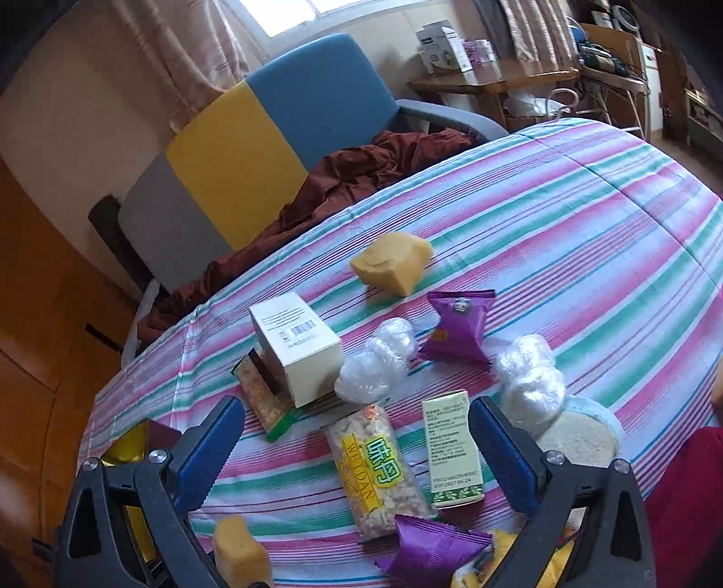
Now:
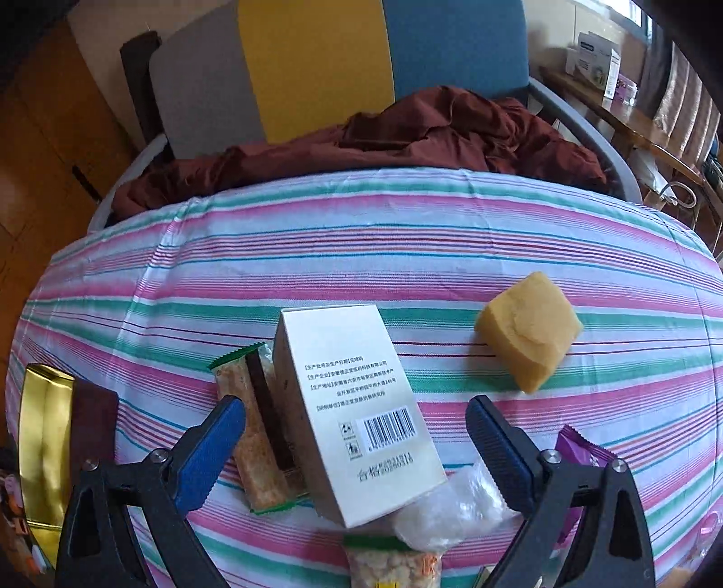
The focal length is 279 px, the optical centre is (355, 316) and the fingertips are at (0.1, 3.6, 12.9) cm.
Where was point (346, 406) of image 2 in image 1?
[281, 326]
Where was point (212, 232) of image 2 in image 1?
[217, 315]
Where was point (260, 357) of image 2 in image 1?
[255, 350]
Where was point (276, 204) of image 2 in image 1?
[248, 284]
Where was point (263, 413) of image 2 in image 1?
[262, 373]
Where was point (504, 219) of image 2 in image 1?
[375, 219]
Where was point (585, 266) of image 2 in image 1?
[438, 208]
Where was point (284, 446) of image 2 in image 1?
[274, 383]
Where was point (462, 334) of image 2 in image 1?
[360, 290]
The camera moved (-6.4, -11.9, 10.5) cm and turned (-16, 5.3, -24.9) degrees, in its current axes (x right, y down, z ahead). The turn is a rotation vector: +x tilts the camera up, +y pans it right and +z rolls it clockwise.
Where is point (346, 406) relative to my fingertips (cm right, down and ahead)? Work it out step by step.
Same point in image 1: (281, 326)
Lens distortion: small
With the camera's turn undone = (281, 326) rotated by (16, -5.3, 24.9) degrees = (270, 207)
Disparity in y = 207 - 406 = -199 px
Pixels from centre = 207 - 316 = -109 px
Depth = (focal length * move down - pixels from centre * move ahead) / disparity = (279 * (-11.9) - (-109) * 10.5) / (-199) = (-3320.1 - (-1144.5)) / (-199) = -2175.6 / (-199) = 10.9 cm
Right of the camera: about -0.4 cm
Down from the camera: about 3.7 cm
Offset = (right, down, depth) - fingertips = (-0.4, 3.7, 10.9) - (0.1, 3.6, 12.9) = (-0.5, 0.1, -2.0) cm
Between the fingers? yes
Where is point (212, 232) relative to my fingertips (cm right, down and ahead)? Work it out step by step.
Same point in image 1: (217, 315)
Lens distortion: significant, but it mostly cancels in the depth
With the camera's turn undone = (217, 315) rotated by (16, -5.3, 24.9) degrees = (205, 162)
Disparity in y = 162 - 232 = -70 px
Pixels from centre = 162 - 316 = -154 px
Depth = (focal length * move down - pixels from centre * move ahead) / disparity = (279 * (-11.9) - (-154) * 10.5) / (-70) = (-3320.1 - (-1617)) / (-70) = -1703.1 / (-70) = 24.3 cm
Right of the camera: about -14.3 cm
Down from the camera: about -8.4 cm
Offset = (right, down, depth) - fingertips = (-14.3, -8.4, 24.3) - (0.1, 3.6, 12.9) = (-14.4, -12.0, 11.4) cm
Between the fingers? no
